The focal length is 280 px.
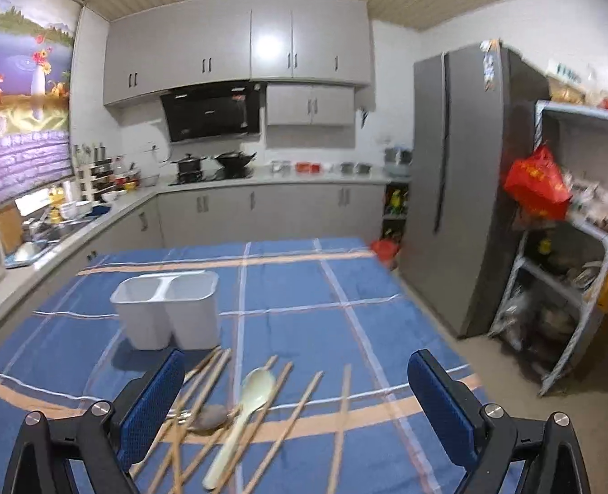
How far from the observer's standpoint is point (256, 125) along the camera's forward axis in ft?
7.82

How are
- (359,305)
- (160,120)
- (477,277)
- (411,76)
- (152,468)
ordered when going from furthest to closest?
(411,76), (160,120), (477,277), (359,305), (152,468)

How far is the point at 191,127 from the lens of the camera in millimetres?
2260

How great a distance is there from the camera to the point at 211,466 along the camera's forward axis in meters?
0.20

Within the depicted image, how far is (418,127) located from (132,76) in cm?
240.0

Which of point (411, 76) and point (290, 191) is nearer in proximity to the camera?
point (290, 191)

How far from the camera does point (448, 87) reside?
4.387 ft

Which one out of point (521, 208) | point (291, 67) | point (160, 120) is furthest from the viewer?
point (160, 120)

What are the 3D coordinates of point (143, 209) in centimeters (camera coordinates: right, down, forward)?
(-115.1, -29.0, 175.8)

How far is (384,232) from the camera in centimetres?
259.6

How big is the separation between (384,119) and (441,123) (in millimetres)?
1310

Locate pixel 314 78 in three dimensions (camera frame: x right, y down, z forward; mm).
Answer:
(99, -1465, 2088)

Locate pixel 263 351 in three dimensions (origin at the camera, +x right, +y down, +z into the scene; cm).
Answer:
(-5.6, 14.6, 36.6)

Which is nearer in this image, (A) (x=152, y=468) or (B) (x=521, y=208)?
(A) (x=152, y=468)

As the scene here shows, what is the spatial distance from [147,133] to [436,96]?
255.5 cm

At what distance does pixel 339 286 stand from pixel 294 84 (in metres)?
2.23

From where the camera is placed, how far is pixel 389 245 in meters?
2.37

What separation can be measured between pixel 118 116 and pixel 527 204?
3.24 m

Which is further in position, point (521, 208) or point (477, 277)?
point (477, 277)

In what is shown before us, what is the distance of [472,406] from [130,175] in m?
2.85

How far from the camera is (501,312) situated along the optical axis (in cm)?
135.4

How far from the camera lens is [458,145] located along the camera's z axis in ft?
4.49

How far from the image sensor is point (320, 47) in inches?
77.93
